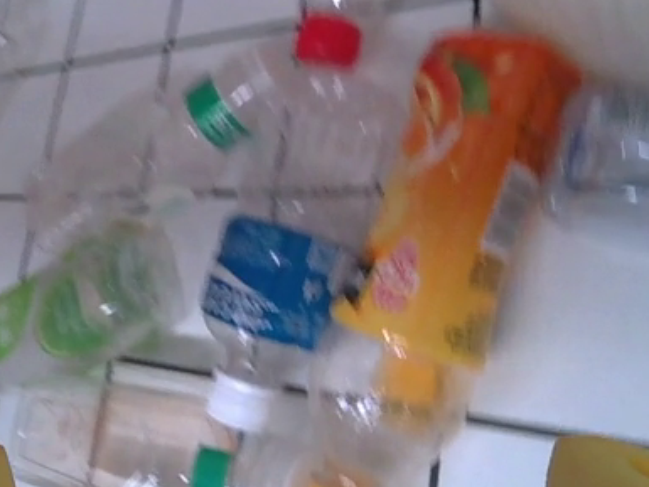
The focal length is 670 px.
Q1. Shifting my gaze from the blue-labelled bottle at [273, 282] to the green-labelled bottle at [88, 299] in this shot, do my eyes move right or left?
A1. left

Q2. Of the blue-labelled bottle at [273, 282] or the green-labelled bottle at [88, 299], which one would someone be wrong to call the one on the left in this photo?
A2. the blue-labelled bottle

